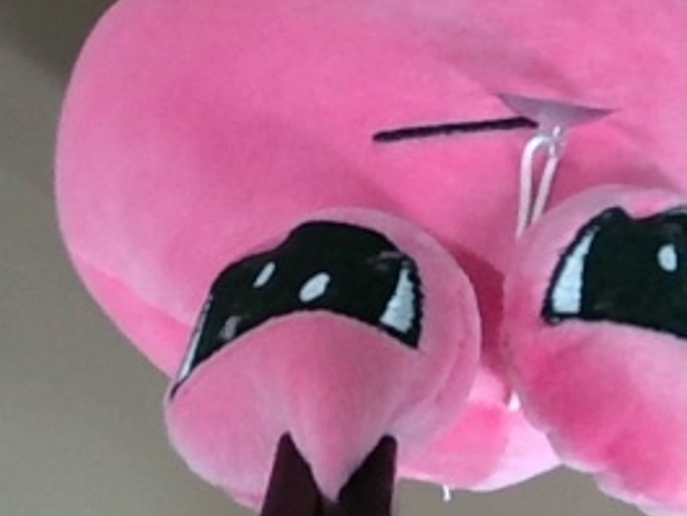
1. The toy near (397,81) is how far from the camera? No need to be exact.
22 cm
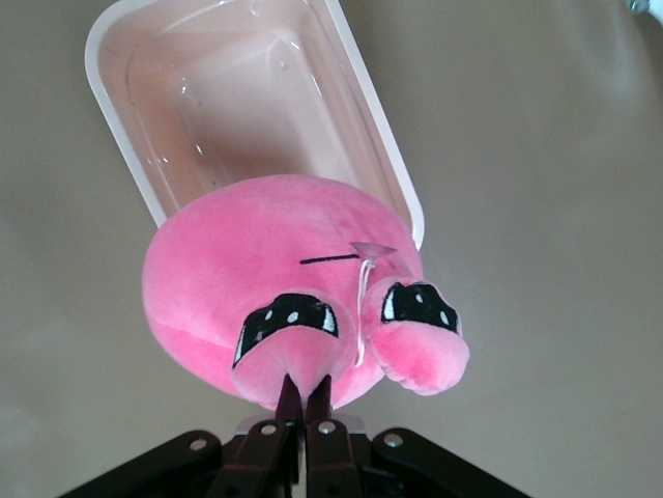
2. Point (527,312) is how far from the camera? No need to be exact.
55 cm
